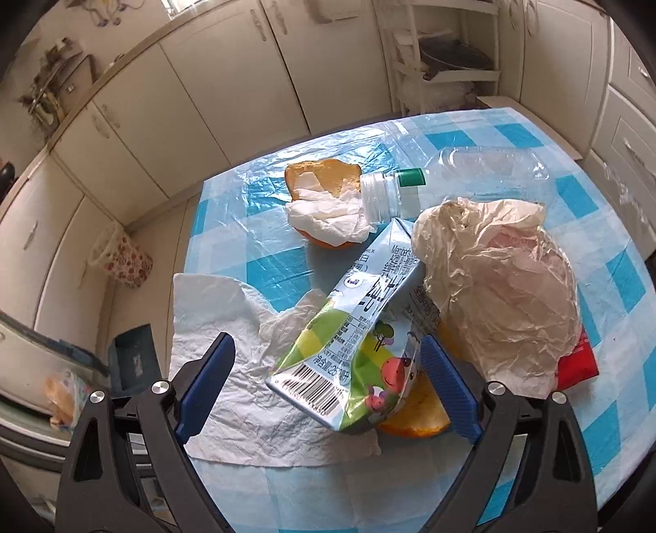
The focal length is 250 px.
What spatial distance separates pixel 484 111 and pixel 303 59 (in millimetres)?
715

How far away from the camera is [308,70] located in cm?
70.7

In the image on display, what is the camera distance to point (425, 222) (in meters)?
0.11

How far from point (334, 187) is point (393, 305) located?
148mm

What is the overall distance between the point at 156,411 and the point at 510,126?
0.43 metres

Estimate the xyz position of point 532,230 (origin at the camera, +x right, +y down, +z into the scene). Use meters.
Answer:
(0.115, -0.020, 0.105)

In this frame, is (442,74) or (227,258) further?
(442,74)

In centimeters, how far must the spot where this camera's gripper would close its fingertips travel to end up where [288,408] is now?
6.7

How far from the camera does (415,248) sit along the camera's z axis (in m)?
0.11

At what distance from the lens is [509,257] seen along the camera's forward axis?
0.10 meters

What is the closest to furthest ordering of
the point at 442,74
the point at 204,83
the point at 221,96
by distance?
1. the point at 442,74
2. the point at 204,83
3. the point at 221,96

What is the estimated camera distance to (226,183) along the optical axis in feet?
0.97

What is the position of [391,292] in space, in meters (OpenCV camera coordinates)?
(0.032, 0.012, 0.122)

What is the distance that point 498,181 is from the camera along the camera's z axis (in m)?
0.14

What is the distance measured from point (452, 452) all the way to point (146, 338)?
988 mm

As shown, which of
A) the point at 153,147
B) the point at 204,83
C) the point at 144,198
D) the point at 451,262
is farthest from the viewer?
the point at 144,198

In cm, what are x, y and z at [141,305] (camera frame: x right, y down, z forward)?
(-76.9, 16.0, 83.7)

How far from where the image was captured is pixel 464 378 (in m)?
0.07

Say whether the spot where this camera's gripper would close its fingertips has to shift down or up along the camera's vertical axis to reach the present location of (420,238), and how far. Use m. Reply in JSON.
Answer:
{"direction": "up", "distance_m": 0.048}

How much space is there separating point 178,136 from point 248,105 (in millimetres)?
316

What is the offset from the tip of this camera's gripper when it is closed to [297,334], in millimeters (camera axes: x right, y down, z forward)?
(-19, 11, 35)

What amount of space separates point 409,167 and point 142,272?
1.09 metres

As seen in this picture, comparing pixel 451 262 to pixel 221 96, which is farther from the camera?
pixel 221 96

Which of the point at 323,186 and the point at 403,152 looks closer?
the point at 323,186

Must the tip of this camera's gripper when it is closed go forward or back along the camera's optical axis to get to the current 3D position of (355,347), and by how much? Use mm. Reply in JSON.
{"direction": "back", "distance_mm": 23}

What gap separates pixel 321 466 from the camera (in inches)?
4.93

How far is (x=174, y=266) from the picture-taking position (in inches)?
35.09
